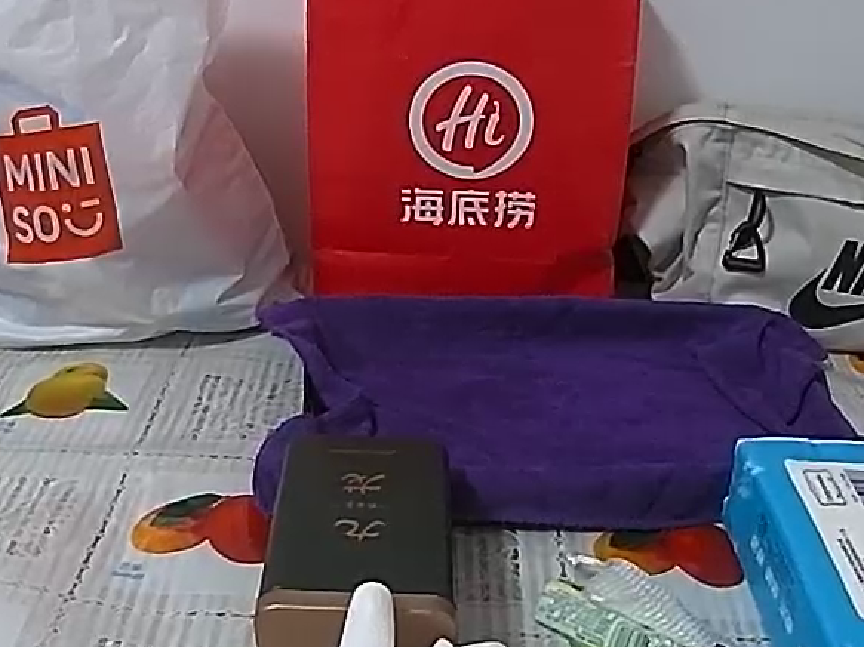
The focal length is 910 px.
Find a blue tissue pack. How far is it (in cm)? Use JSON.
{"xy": [860, 600], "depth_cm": 37.1}
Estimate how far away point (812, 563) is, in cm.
39.1
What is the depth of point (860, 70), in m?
0.712
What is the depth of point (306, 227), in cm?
73.6
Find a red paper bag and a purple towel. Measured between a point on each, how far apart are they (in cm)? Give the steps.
Red paper bag: pixel (464, 79), depth ≈ 58.9 cm
Purple towel: pixel (572, 412), depth ≈ 58.5 cm
Gap across the image ≈ 23.9 cm
Depth gap = 58.9 - 58.5 = 0.4 cm
Total distance = √(gap across the image² + depth gap²) = √(23.9² + 0.4²) = 23.9 cm
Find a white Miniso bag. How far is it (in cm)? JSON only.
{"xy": [102, 205], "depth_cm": 54.1}
